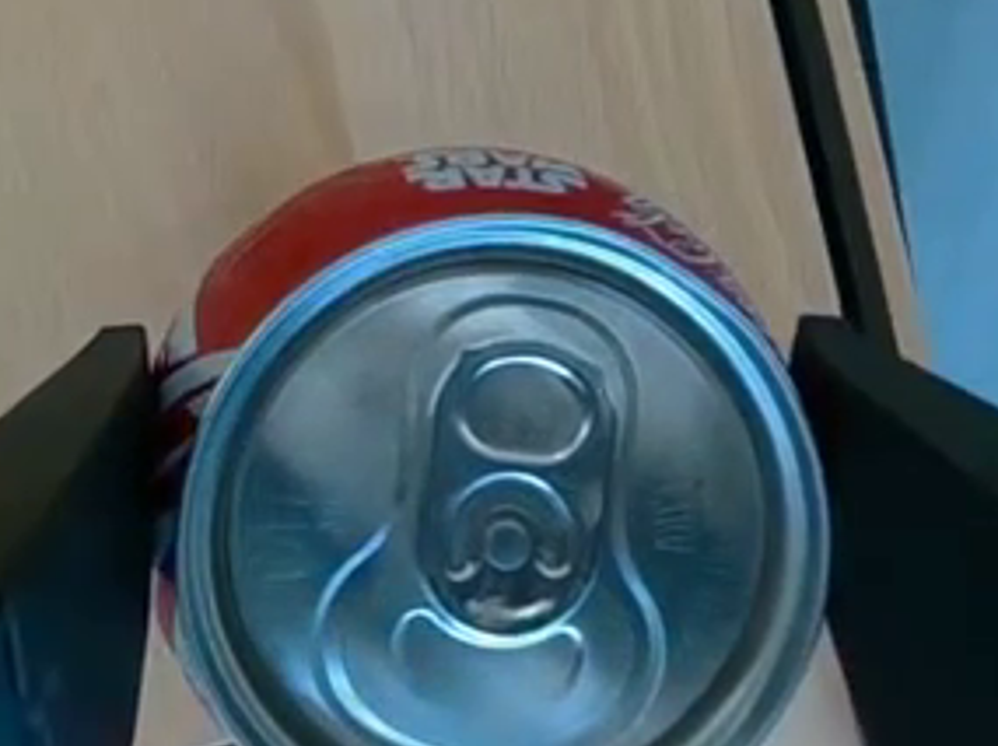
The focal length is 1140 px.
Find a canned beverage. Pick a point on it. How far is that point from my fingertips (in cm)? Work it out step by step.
Where the fingertips would meet: pixel (456, 400), depth ≈ 10.9 cm
Canned beverage: pixel (495, 555), depth ≈ 9.1 cm
Forward = object depth - fingertip depth = 9.1 - 10.9 = -1.8 cm
Right of the fingertips ≈ 0.1 cm
Down from the fingertips ≈ 0.9 cm
Distance = √(forward² + right² + down²) = √((-1.8)² + 0.1² + 0.9²) = 2.0 cm
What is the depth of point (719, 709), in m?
0.09
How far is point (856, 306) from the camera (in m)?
0.24
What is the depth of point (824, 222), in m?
0.23
